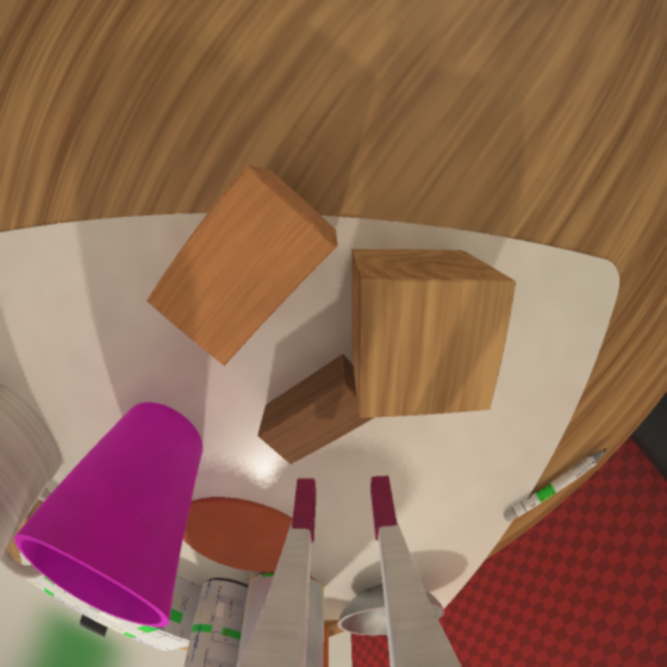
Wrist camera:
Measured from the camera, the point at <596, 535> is 359mm away.
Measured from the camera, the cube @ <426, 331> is 96mm away.
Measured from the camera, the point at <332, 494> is 191mm away.
